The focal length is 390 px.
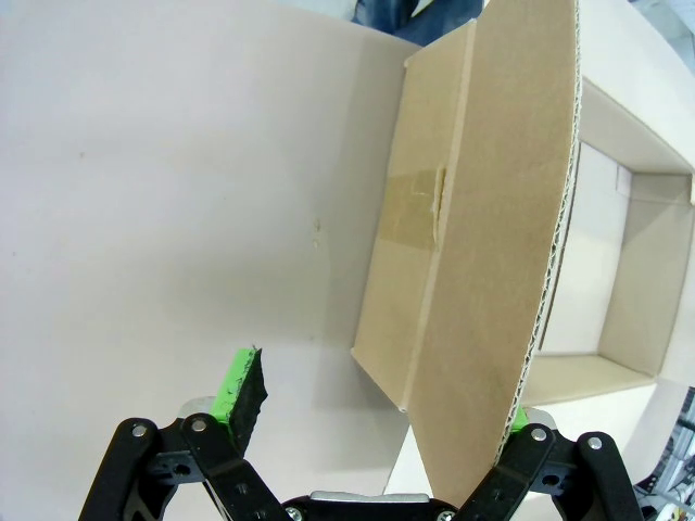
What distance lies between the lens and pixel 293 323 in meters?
0.306

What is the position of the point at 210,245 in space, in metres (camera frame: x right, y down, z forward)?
(-0.101, -0.015, 0.277)

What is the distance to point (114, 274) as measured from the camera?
25.7 centimetres

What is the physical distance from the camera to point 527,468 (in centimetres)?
8.0

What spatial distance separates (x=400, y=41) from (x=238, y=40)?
13.2 centimetres

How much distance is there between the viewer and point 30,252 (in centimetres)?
23.2

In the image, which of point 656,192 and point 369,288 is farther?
point 656,192

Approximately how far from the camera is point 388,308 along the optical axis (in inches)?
10.48

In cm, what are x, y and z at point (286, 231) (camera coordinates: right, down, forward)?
(-4.7, -2.5, 29.2)

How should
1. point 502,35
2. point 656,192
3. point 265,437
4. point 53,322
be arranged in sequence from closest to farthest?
1. point 502,35
2. point 53,322
3. point 265,437
4. point 656,192

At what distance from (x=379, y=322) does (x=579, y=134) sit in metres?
0.289

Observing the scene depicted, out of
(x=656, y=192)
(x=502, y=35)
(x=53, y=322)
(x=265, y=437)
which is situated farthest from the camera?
(x=656, y=192)

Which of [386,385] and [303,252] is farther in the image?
[303,252]

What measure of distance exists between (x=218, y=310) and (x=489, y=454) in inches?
9.13

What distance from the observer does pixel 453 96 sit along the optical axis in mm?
208

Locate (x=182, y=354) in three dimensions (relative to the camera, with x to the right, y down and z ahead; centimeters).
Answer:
(-12.8, 6.9, 28.3)

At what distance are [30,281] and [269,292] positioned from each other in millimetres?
195

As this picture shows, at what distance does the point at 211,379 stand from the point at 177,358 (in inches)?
1.25

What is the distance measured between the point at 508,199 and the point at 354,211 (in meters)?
0.191

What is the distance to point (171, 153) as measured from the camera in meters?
0.257

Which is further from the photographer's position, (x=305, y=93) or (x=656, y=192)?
(x=656, y=192)

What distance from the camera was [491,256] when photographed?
0.130 metres

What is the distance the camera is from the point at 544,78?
0.364 feet
